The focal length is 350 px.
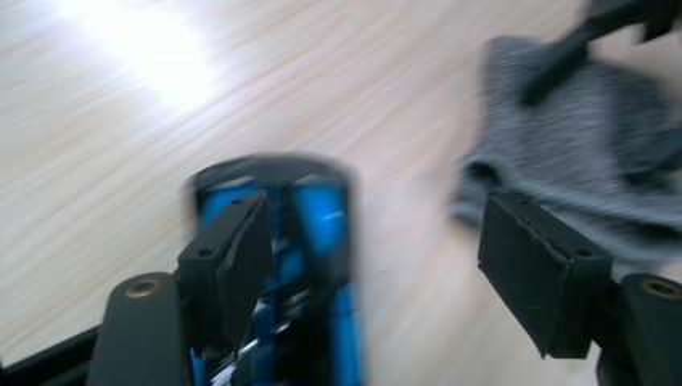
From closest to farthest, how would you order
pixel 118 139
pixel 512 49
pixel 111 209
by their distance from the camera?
1. pixel 111 209
2. pixel 118 139
3. pixel 512 49

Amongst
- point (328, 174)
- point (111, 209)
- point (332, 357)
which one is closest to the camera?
point (332, 357)

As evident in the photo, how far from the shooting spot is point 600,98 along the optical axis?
192 mm

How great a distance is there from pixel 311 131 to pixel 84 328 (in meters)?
0.140

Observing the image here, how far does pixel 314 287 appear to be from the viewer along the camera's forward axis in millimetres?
125

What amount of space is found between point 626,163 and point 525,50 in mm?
94

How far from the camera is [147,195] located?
6.86 inches

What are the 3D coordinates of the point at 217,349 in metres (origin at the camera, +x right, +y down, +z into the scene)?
(-0.025, 0.031, 0.069)

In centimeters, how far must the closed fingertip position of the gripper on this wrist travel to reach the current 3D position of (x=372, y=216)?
6.1

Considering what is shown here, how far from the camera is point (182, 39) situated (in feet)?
0.777

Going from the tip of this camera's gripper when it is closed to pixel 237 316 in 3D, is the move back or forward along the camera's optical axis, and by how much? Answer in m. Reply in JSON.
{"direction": "back", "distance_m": 0.039}

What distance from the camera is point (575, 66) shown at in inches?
7.07

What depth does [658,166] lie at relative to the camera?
14.8 centimetres

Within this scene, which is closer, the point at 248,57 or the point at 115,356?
the point at 115,356

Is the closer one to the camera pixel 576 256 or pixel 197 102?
pixel 576 256

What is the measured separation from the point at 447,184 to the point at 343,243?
8.0cm

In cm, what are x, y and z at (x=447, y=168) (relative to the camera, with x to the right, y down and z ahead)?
(5.9, -1.4, 19.2)

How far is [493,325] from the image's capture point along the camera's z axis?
0.150 m

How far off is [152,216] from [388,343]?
0.410ft

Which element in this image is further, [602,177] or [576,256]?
[602,177]

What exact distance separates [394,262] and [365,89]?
0.376 ft

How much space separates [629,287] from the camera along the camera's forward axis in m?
0.060

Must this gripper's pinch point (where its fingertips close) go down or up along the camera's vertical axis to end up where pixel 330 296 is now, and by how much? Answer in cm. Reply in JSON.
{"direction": "down", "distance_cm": 3.0}

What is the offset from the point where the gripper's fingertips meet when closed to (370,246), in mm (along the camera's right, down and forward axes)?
(4, 18, 52)

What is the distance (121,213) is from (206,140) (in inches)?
2.21

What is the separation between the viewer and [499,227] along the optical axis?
0.293 feet

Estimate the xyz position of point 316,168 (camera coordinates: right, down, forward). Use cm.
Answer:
(-1.1, -1.1, 14.8)
